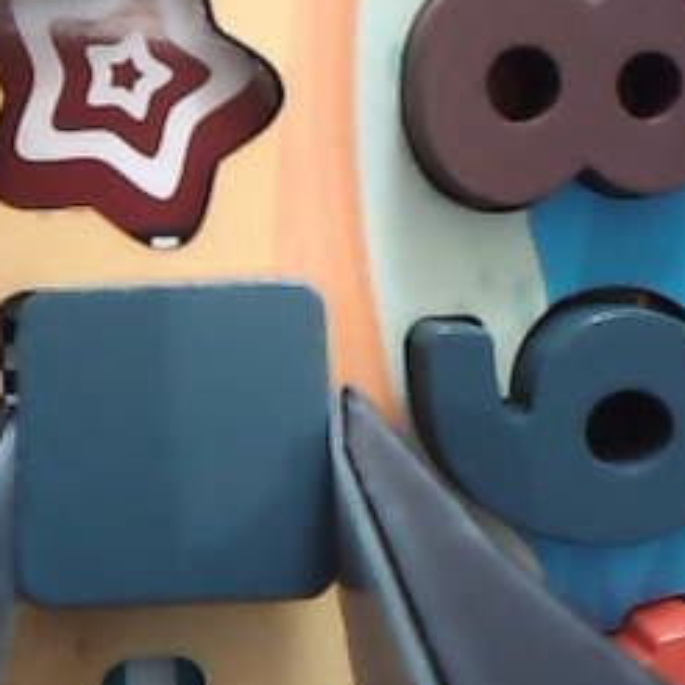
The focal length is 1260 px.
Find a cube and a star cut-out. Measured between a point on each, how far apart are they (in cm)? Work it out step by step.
Cube: pixel (174, 441), depth ≈ 12.6 cm
Star cut-out: pixel (132, 84), depth ≈ 14.7 cm
Gap across the image ≈ 3.8 cm
Depth gap = 14.7 - 12.6 = 2.1 cm
Straight-line distance = sqrt(gap across the image^2 + depth gap^2) = sqrt(3.8^2 + 2.1^2) = 4.3 cm
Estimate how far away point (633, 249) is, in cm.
15.2
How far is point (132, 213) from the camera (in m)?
0.15
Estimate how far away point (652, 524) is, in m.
0.15
